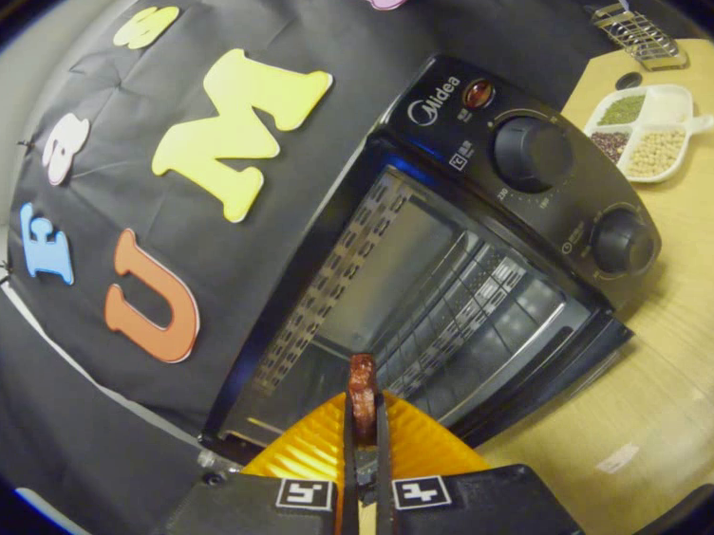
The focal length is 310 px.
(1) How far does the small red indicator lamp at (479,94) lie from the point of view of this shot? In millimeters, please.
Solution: roughly 99 millimeters
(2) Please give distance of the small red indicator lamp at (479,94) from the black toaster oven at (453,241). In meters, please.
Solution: roughly 0.25 meters
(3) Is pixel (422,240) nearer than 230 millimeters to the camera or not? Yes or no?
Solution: no
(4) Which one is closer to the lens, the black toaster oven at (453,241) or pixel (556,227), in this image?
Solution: pixel (556,227)
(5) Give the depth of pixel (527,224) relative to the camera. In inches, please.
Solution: roughly 5 inches
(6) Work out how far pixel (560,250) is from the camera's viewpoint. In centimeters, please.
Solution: roughly 13 centimeters
